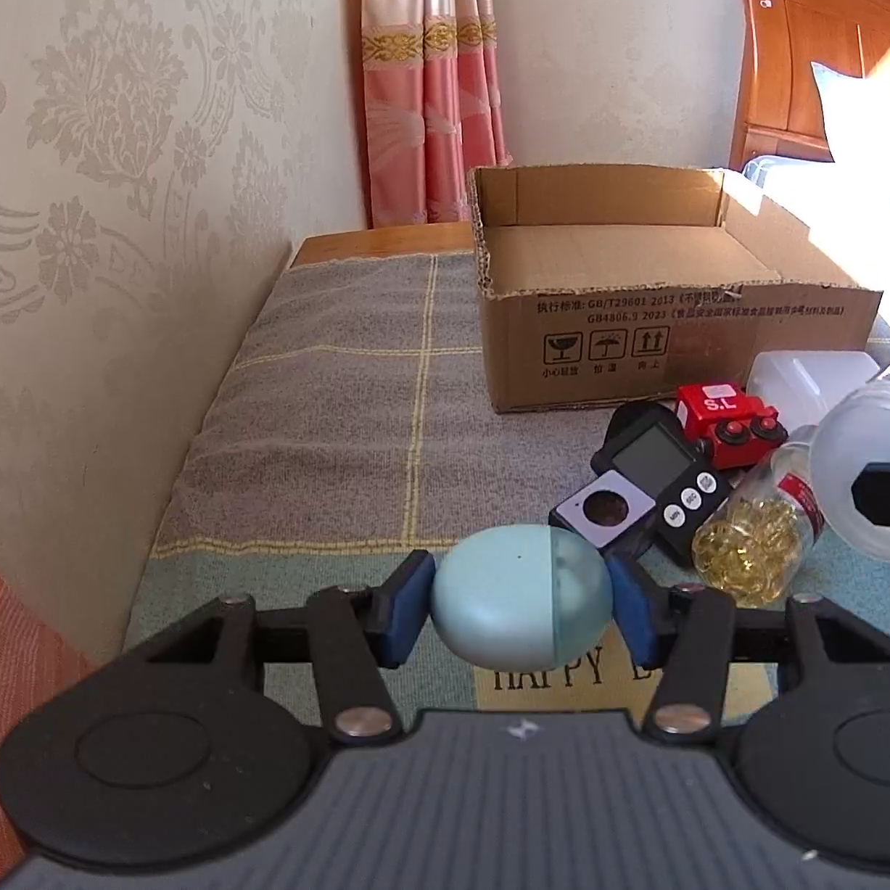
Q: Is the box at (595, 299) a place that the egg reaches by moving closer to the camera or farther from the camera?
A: farther
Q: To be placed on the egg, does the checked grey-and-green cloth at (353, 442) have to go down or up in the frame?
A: down
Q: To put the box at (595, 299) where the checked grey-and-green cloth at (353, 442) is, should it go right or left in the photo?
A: left
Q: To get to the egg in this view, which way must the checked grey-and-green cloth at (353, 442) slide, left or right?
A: right
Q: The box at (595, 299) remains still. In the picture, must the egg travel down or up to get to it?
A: up
